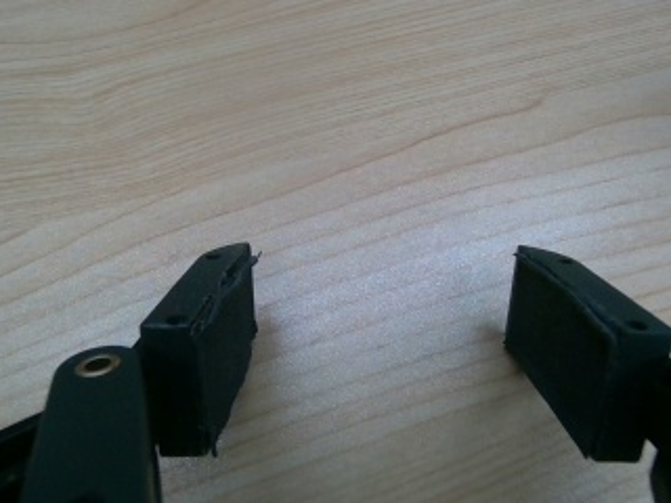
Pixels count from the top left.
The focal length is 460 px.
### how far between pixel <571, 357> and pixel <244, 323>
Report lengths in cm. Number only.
5.8

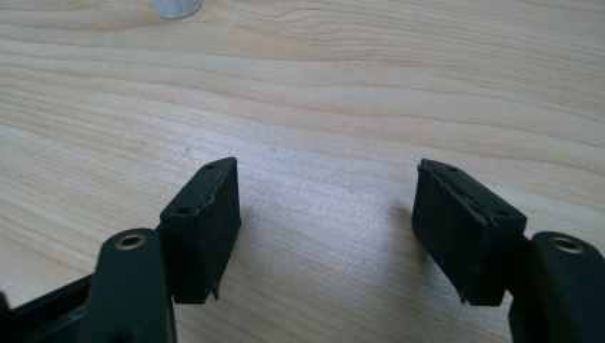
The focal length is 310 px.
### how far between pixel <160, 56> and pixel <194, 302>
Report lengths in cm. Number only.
12.1

